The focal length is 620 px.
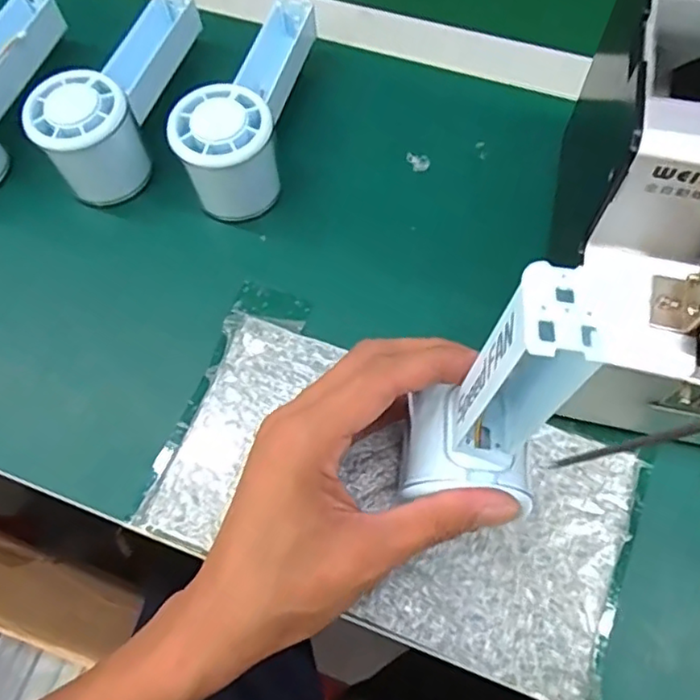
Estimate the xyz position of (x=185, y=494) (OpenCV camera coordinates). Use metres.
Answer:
(-0.083, 0.073, 0.317)

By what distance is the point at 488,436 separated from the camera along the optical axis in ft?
0.876

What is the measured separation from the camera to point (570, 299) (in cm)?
18.9

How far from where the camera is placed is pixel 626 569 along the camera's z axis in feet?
0.972

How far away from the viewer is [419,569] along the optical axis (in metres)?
0.296

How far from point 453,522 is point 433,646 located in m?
0.074

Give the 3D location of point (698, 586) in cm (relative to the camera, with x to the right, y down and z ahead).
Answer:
(16.3, 11.1, 29.2)

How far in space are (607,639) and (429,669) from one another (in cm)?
39.0

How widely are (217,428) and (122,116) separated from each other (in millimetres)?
186

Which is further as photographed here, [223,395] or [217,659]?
[223,395]

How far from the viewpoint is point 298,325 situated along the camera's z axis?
1.155ft

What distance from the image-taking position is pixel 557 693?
27.6 centimetres

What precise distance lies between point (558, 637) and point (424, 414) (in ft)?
0.387

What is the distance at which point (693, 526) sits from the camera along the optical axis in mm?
303

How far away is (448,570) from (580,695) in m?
0.075

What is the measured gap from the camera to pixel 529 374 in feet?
0.850

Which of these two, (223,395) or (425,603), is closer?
(425,603)

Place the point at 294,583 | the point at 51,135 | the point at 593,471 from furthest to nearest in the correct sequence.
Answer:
the point at 51,135, the point at 593,471, the point at 294,583

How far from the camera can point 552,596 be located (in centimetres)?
29.0

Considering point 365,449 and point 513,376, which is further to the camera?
point 365,449

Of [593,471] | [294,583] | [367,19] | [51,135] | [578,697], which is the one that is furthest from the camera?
[367,19]

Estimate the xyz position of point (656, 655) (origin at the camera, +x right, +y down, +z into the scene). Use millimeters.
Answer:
(139, 138, 283)

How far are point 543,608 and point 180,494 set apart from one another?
18.3cm
